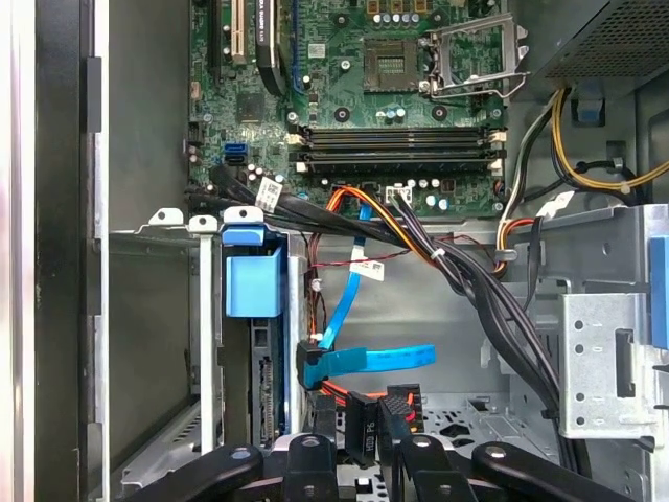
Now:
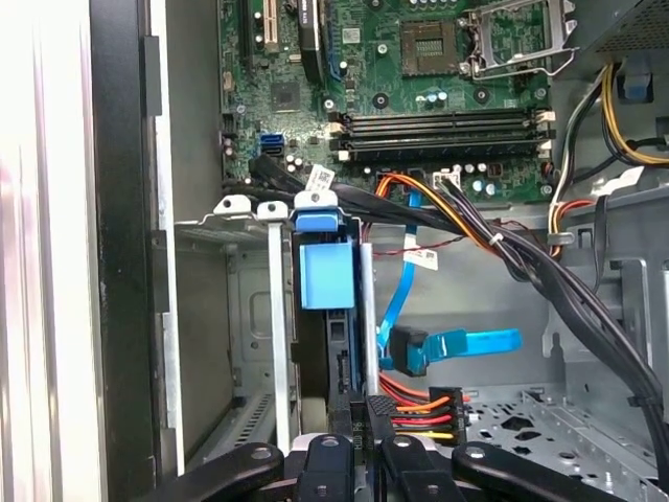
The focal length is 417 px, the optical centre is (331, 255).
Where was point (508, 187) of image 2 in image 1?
[461, 203]
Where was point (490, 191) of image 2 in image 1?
[443, 206]
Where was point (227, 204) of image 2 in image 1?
[162, 216]
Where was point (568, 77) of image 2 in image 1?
[523, 99]
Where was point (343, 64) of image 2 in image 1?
[306, 78]
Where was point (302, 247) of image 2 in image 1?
[229, 258]
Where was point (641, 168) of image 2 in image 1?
[571, 193]
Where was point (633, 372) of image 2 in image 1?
[547, 387]
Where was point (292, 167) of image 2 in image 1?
[253, 176]
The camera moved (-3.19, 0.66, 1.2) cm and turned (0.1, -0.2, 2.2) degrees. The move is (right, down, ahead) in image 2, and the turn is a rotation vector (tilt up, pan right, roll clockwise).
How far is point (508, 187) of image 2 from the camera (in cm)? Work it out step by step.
Same point in image 1: (461, 203)
Lens distortion: small
Without the rotation = (461, 203) rotated by (-0.1, 0.2, -2.2) degrees = (460, 199)
Parallax in x = 460 - 508 = -48 px
Pixels from centre = 460 - 331 = 129 px
Depth = (focal length × move right - pixels from centre × move ahead) / parallax = (417 × (-3.19) - 129 × 1.2) / (-48) = (-1330.23 - 154.8) / (-48) = -1485.03 / (-48) = 30.9 cm
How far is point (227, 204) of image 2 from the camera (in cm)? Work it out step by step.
Same point in image 1: (162, 216)
Lens distortion: small
Without the rotation = (162, 216) rotated by (-0.1, 0.2, -2.2) degrees = (162, 223)
Parallax in x = 162 - 227 = -65 px
Pixels from centre = 162 - 331 = -169 px
Depth = (focal length × move right - pixels from centre × move ahead) / parallax = (417 × (-3.19) - (-169) × 1.2) / (-65) = (-1330.23 - (-202.8)) / (-65) = -1127.43 / (-65) = 17.3 cm
